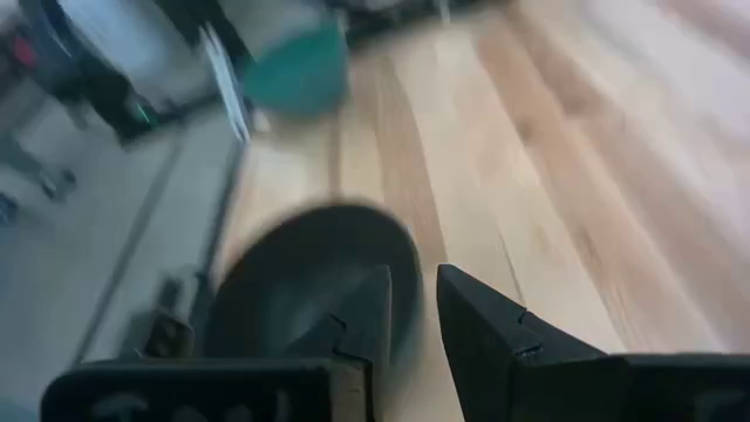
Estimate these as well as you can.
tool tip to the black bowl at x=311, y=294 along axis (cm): 15.3
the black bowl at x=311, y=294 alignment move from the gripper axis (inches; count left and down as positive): (2.4, 4.1)
